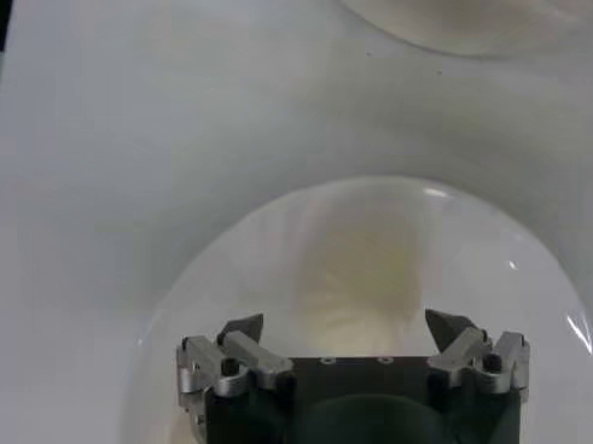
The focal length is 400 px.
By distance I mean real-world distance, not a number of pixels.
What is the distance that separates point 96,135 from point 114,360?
0.455 feet

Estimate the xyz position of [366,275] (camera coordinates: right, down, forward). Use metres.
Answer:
(0.046, 0.035, 0.256)

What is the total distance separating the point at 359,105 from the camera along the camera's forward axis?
0.873 ft

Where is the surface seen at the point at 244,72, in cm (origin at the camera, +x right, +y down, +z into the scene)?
(-3.3, -9.6, 26.1)

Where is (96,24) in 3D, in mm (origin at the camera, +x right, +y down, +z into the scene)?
(-123, -121, 256)

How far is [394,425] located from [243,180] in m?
0.178

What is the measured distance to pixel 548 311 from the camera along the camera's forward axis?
0.257 metres

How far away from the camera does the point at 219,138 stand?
26.0 centimetres

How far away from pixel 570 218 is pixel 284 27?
244mm

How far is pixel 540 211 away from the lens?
0.273m

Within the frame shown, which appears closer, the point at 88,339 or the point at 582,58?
the point at 88,339

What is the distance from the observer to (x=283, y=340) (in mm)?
255

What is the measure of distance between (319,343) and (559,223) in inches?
7.65

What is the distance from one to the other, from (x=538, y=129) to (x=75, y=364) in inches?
13.64

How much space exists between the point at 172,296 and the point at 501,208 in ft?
0.746

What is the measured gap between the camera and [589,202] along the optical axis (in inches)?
10.87

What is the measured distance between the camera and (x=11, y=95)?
252 millimetres

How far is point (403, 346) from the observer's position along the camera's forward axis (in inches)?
10.28

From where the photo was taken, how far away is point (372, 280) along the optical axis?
0.257m

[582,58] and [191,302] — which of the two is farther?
[582,58]
